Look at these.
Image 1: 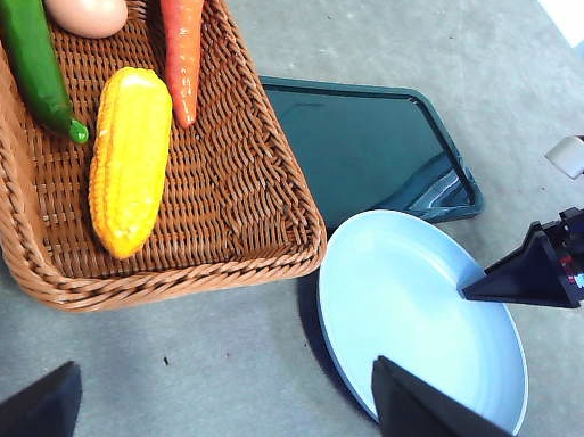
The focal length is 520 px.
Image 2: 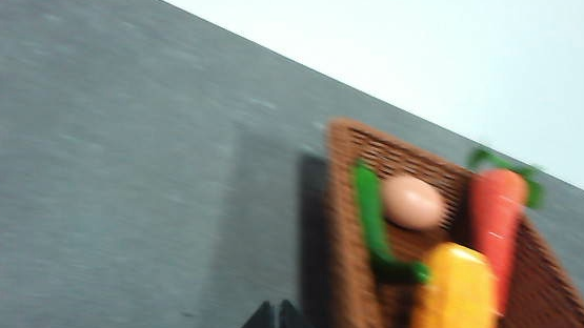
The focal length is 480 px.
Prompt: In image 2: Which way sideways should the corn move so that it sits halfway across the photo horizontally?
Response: left

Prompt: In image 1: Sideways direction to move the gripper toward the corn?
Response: left

